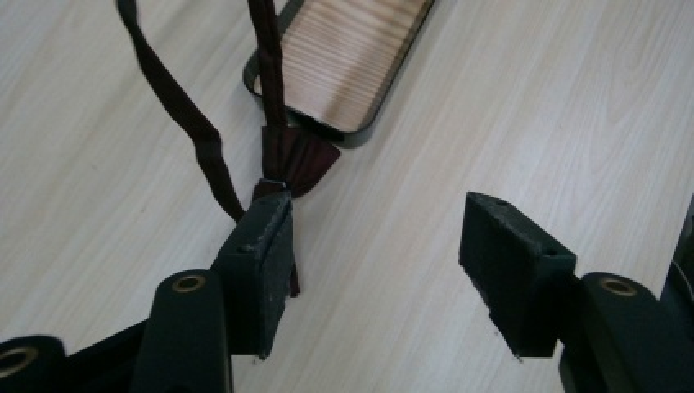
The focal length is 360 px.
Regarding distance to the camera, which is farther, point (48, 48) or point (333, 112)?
point (48, 48)

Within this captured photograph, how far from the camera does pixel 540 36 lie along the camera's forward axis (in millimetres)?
284

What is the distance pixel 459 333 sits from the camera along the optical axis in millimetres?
232

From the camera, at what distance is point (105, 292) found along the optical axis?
0.240 meters

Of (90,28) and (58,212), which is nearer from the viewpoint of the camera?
(58,212)

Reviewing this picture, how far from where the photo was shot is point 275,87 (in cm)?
19.9

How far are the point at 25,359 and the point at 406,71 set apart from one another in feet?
0.896

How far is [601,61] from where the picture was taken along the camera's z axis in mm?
278

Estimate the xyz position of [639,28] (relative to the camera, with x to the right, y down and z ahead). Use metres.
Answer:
(0.237, -0.135, 0.284)

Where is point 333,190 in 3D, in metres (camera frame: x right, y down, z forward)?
(-0.009, -0.004, 0.255)

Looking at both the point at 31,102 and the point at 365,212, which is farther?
the point at 31,102

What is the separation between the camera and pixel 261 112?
0.271m

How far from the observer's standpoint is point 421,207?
252 millimetres

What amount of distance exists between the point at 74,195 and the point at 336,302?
206 millimetres

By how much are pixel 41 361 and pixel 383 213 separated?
212 mm

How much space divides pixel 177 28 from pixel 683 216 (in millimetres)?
408

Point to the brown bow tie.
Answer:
[297,159]

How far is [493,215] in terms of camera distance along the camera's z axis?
0.281 feet
